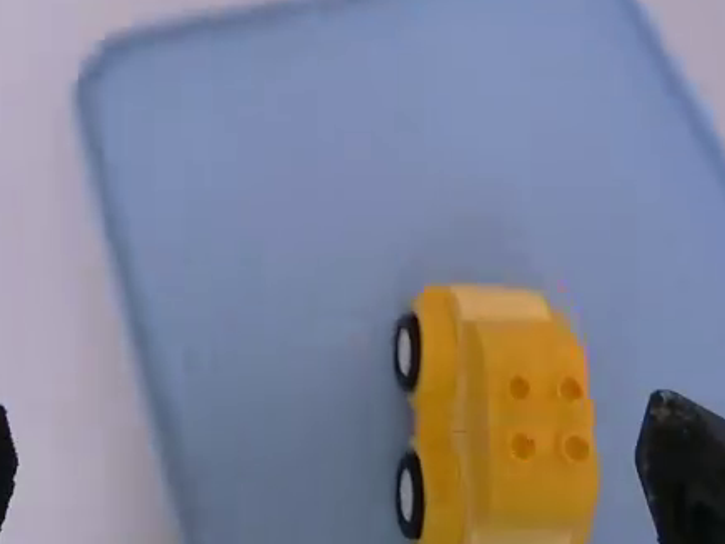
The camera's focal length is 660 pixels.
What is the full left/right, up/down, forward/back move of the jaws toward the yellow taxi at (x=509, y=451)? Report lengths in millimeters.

Right: 49 millimeters, down: 64 millimeters, forward: 55 millimeters.

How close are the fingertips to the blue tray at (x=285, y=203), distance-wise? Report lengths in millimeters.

163 millimeters.

